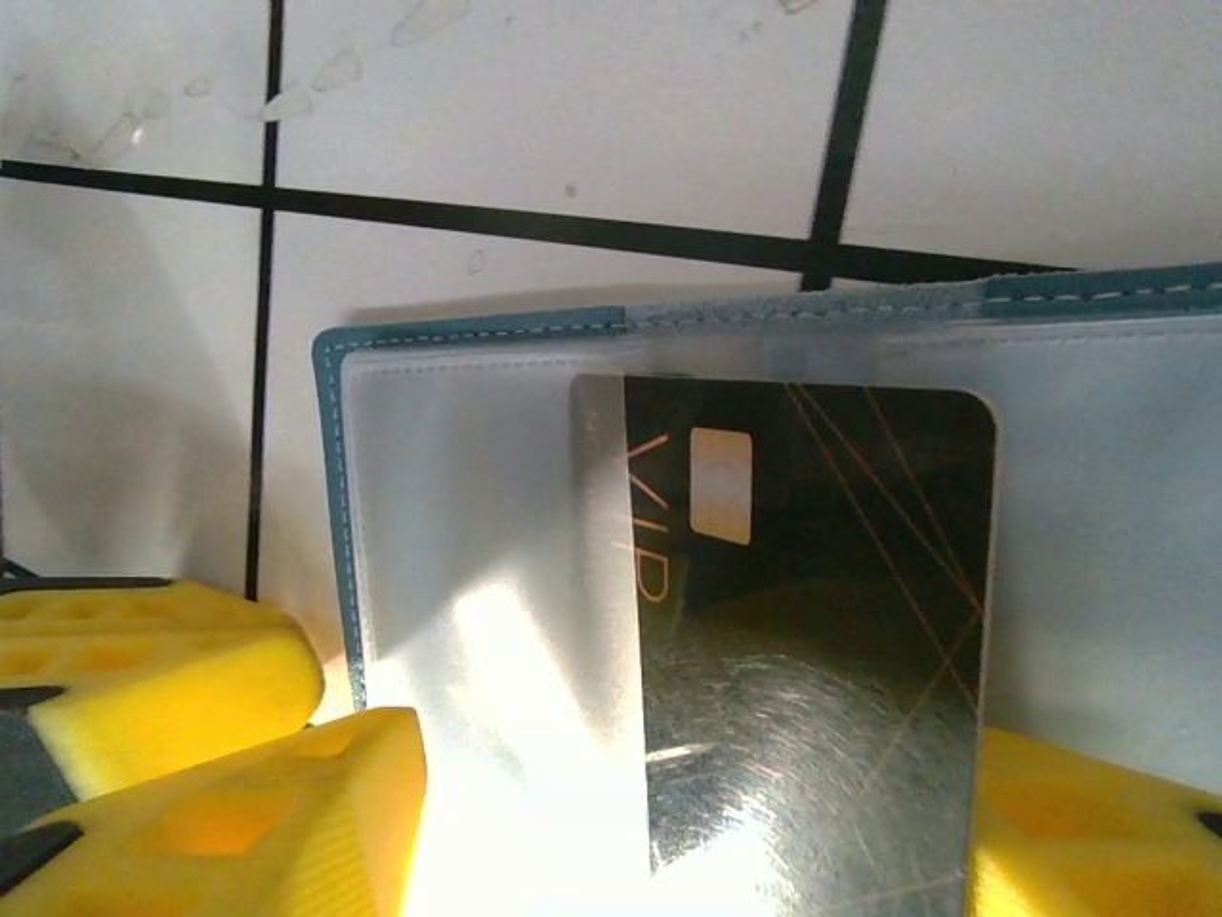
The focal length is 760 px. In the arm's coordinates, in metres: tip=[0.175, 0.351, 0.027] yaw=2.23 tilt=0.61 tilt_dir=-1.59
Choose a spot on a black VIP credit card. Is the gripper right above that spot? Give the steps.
Black VIP credit card: pixel (821, 633)
Going straight down, the gripper lands at: (660, 716)
Offset right in the image ≈ 0.026 m
Offset up in the image ≈ 0.020 m
Image right, in the arm's axes = (cos(yaw), sin(yaw)) = (cos(2.23), sin(2.23)) = (-0.612, 0.790)
Image up, in the arm's axes = (-sin(yaw), cos(yaw)) = (-0.790, -0.612)
Move = offset right × image right + offset up × image up = 0.026 × (-0.612, 0.790) + 0.020 × (-0.790, -0.612) = (-0.032, 0.008) m
Target = tip + move = (0.175, 0.351) + (-0.032, 0.008) = (0.143, 0.359) m
Length of the move = √((-0.032)² + 0.008²) = 0.033 m
Lined up (within 0.02 m)? 0.033 ≥ 0.02, so no
